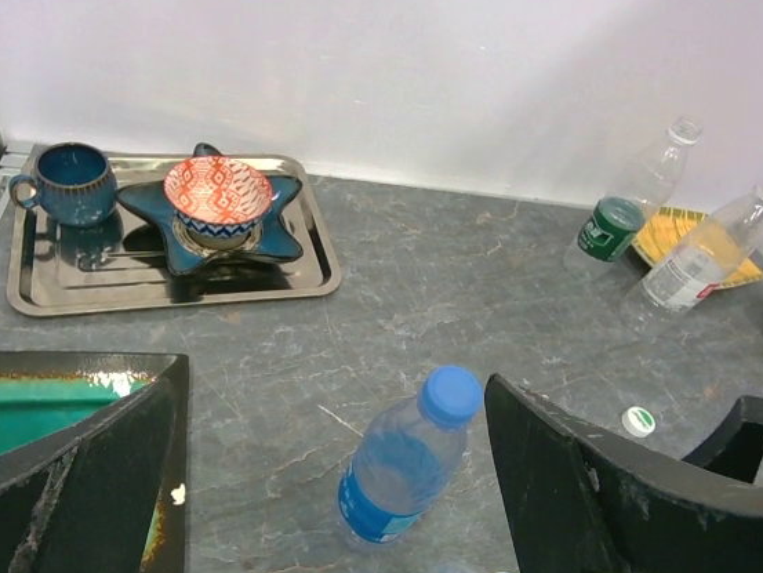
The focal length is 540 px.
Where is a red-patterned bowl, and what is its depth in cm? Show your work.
Pixel: (220, 195)
Edge pixels: (165, 183), (268, 209)
Size in the image = sqrt((268 - 165)**2 + (209 - 183)**2) = 106 px
Physical size ~ 11.5 cm
Distance from the camera = focal length * physical size / size in the image = 540 * 11.5 / 106 = 58.6 cm
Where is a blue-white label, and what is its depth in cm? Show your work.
Pixel: (375, 523)
Edge pixels: (338, 489), (402, 532)
Size in the image = sqrt((402 - 338)**2 + (532 - 489)**2) = 77 px
Physical size ~ 5.7 cm
Distance from the camera = focal length * physical size / size in the image = 540 * 5.7 / 77 = 40.0 cm
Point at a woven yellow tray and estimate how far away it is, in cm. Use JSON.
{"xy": [667, 227], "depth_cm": 82.7}
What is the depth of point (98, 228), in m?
0.613
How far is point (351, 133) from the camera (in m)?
0.747
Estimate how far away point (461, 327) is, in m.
0.633
